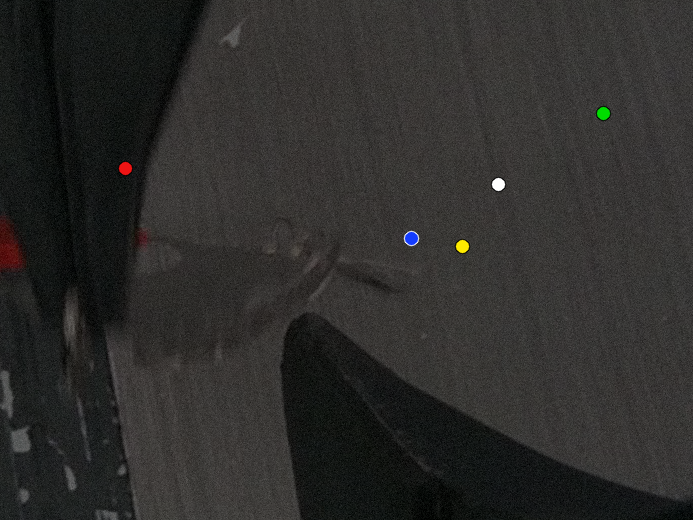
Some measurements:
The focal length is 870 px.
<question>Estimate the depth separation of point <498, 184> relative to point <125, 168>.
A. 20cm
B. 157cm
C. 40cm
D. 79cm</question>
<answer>C</answer>
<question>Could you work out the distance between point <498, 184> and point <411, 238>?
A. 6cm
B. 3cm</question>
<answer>A</answer>
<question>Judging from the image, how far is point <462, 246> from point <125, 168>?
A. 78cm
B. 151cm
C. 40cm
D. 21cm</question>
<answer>C</answer>
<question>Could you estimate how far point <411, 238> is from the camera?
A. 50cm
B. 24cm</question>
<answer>A</answer>
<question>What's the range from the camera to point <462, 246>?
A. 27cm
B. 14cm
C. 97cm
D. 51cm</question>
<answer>D</answer>
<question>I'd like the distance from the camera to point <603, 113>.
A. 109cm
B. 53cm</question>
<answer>B</answer>
